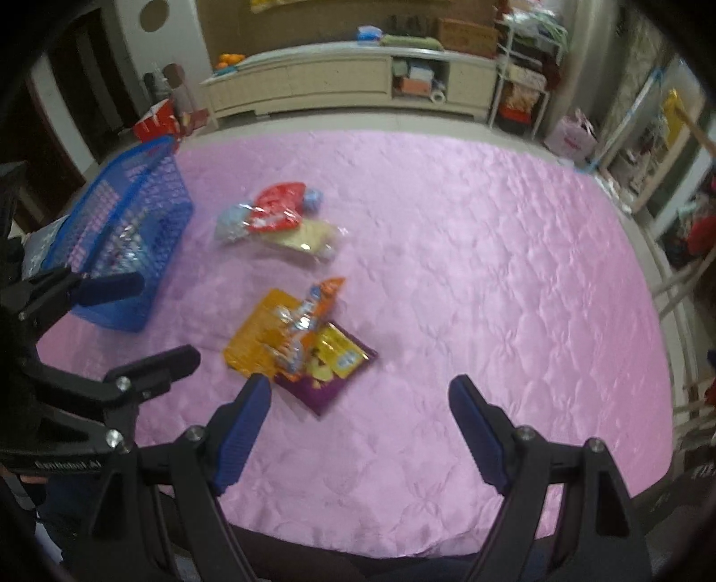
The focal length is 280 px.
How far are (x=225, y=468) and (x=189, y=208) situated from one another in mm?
392

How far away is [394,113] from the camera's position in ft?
4.13

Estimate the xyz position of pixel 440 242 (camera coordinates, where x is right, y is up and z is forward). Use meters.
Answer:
(0.092, 0.070, 0.296)

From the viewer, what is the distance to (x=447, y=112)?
127.8 cm

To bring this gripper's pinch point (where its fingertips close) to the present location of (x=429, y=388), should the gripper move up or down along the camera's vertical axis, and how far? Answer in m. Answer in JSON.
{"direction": "down", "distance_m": 0.037}

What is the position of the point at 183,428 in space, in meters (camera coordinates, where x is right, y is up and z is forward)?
(-0.172, -0.121, 0.208)

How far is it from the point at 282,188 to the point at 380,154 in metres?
0.17

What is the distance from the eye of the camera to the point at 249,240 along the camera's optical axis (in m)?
0.31

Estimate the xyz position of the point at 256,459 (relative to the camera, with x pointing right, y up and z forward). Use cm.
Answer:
(-9.0, -13.5, 19.8)

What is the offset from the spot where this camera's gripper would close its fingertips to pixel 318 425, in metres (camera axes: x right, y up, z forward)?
(-0.036, -0.065, 0.085)

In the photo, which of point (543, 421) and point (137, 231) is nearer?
point (543, 421)

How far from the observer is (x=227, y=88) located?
42.94 inches

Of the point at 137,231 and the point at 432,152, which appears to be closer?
the point at 137,231

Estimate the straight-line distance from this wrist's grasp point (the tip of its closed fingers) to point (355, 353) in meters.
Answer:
0.11

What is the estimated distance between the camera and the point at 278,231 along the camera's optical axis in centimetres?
28.8

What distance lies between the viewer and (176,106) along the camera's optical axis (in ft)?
4.12

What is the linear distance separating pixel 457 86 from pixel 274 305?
5.121ft

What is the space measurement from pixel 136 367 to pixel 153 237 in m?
0.26

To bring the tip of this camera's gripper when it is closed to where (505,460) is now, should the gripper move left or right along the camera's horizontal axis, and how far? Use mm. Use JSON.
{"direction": "right", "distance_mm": 42}

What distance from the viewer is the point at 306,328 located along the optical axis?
0.735 ft

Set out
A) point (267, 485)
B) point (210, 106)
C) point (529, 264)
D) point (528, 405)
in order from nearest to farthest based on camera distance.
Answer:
point (267, 485), point (528, 405), point (529, 264), point (210, 106)

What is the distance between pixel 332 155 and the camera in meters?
0.38

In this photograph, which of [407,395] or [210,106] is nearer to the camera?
[407,395]

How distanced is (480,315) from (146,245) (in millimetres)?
384

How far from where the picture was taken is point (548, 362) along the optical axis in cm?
22.7

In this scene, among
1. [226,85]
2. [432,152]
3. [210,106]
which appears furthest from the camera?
[210,106]

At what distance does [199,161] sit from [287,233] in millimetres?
333
